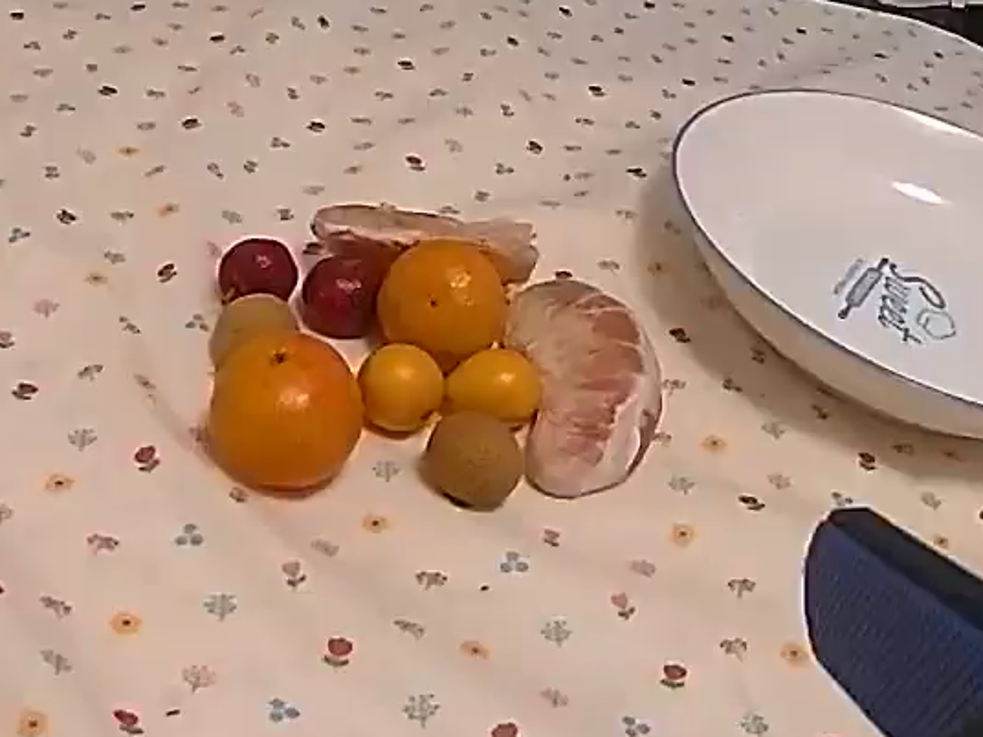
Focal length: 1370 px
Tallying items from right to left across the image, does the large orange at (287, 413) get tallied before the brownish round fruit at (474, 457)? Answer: no
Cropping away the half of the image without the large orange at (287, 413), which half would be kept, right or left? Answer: left
